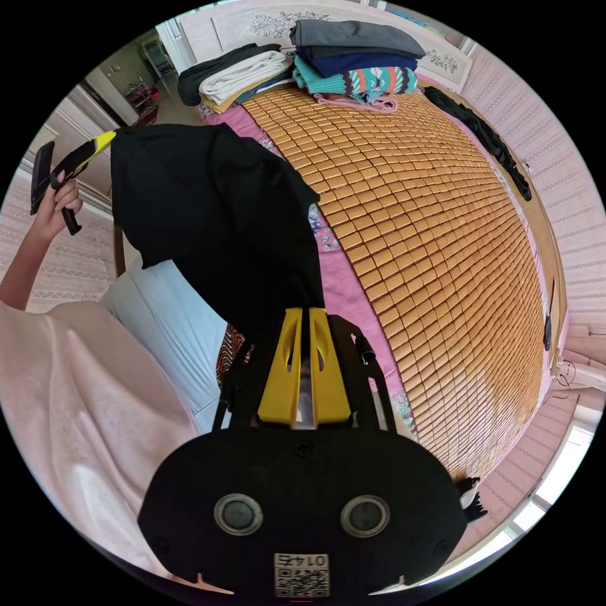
Find a bamboo mat and give the pixel.
(429, 239)
nearer the camera? the spot at pixel (347, 423) or the spot at pixel (210, 406)
The spot at pixel (347, 423) is closer to the camera.
What's the distance from my viewpoint to the spot at pixel (427, 365)?
Roughly 323mm from the viewpoint.
